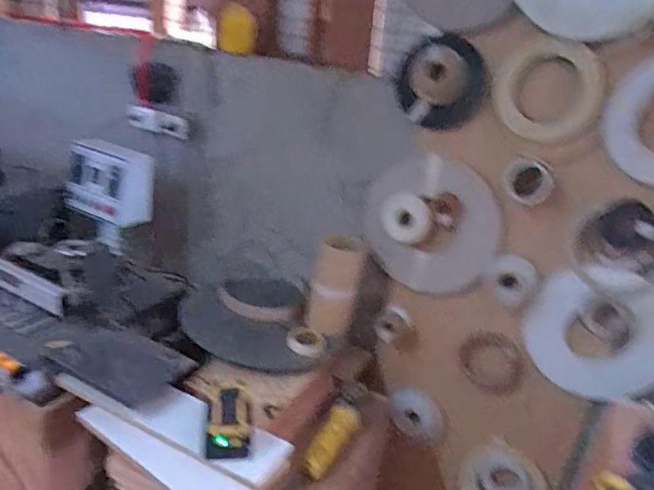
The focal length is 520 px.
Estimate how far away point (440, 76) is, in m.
1.43
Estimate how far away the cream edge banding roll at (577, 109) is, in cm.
131.3
